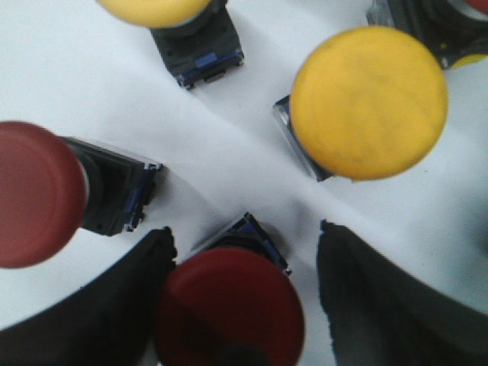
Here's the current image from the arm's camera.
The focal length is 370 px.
(1) Which side of the red button at <43, 198>, left or right, should a spoon go if it must sit between the red button at <43, 198> and the yellow button at <368, 102> in the picture?
[1] left
[2] right
Solution: [2] right
(2) If the goal is to get the yellow button at <368, 102> nearer the photo's vertical midline, should I tap its right or left side?
[1] right
[2] left
Solution: [1] right
(3) Which border of the image, left or right, is farther from the red button at <43, 198>?
[1] left
[2] right
Solution: [2] right
